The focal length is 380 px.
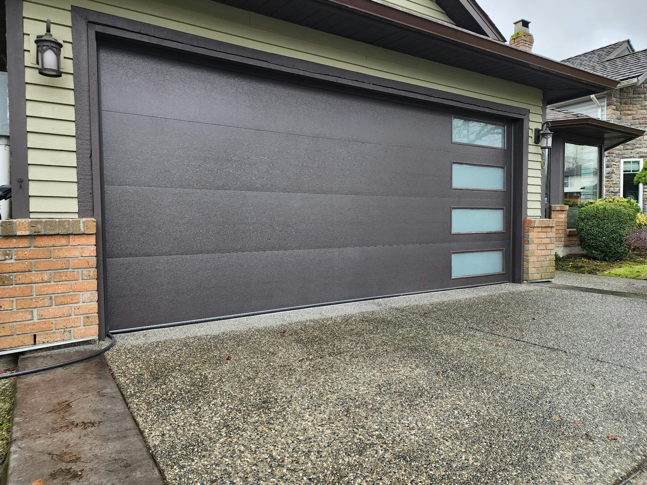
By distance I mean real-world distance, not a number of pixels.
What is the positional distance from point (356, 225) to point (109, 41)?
2908 millimetres

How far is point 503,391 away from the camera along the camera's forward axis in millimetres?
2178

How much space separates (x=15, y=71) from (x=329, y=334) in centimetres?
302

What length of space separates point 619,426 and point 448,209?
141 inches

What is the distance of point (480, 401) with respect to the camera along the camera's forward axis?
2.06 m

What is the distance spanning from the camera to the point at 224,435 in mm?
1691

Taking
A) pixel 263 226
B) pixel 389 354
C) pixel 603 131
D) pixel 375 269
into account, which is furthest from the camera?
pixel 603 131

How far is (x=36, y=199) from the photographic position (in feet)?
9.04

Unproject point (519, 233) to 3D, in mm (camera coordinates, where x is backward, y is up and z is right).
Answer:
(-5699, 139, 2912)

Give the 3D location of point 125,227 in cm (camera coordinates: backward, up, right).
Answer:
(-323, 12, -168)

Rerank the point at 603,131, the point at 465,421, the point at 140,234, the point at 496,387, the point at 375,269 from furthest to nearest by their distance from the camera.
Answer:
the point at 603,131 > the point at 375,269 > the point at 140,234 > the point at 496,387 > the point at 465,421

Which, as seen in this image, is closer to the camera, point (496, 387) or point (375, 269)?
point (496, 387)

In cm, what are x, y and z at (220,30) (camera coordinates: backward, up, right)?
(-347, 192, -93)

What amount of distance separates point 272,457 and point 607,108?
14048mm

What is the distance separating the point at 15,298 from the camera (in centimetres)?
262

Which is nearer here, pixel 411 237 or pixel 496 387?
pixel 496 387

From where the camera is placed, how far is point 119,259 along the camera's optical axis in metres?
3.21

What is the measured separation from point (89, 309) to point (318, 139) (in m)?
2.72

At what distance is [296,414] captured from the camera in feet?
6.22

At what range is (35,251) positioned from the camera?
268 centimetres

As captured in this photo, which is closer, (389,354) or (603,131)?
(389,354)

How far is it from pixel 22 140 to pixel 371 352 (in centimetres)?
291

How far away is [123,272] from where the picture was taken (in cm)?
323
